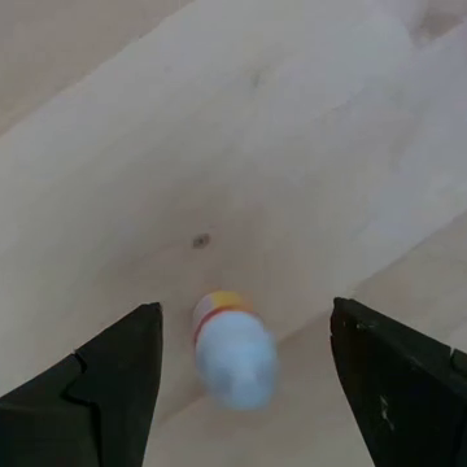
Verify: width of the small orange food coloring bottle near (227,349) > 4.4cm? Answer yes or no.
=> no
